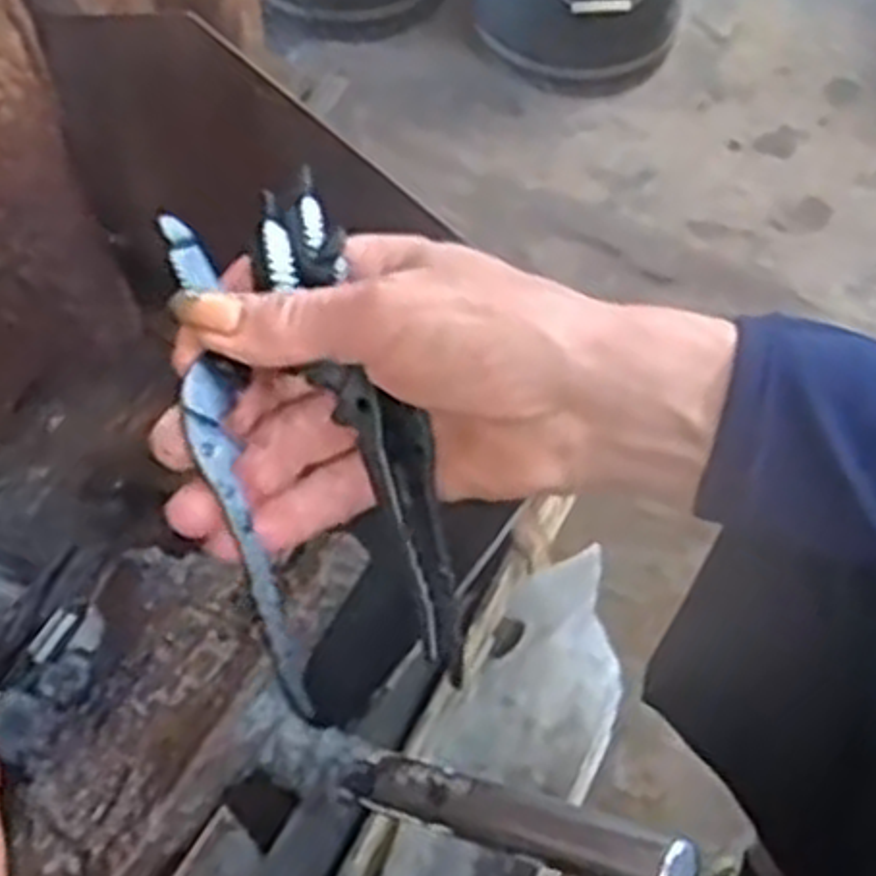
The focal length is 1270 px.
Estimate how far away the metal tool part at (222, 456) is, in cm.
38.0
